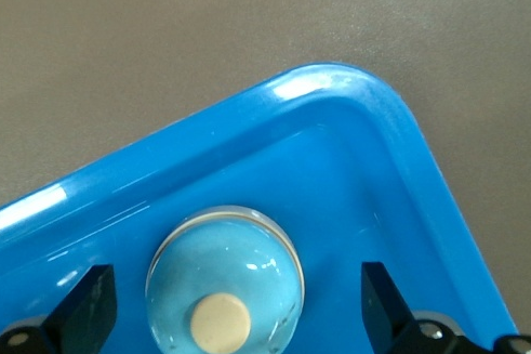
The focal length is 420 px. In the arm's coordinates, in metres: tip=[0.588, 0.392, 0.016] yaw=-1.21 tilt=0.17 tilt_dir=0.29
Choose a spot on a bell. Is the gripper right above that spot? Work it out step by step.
Bell: pixel (224, 293)
Going straight down, the gripper lands at: (237, 271)
Gap right in the image ≈ -0.004 m
Gap up in the image ≈ -0.001 m
Image right, in the arm's axes = (cos(yaw), sin(yaw)) = (cos(-1.21), sin(-1.21)) = (0.353, -0.936)
Image up, in the arm's axes = (-sin(yaw), cos(yaw)) = (0.936, 0.353)
Move = gap right × image right + gap up × image up = -0.004 × (0.353, -0.936) + (-0.001) × (0.936, 0.353) = (-0.002, 0.003) m
New position = tip + move = (0.588, 0.392) + (-0.002, 0.003) = (0.586, 0.395) m
Length of the move = √((-0.002)² + 0.003²) = 0.004 m
Lined up (within 0.02 m)? 0.004 < 0.02, so yes
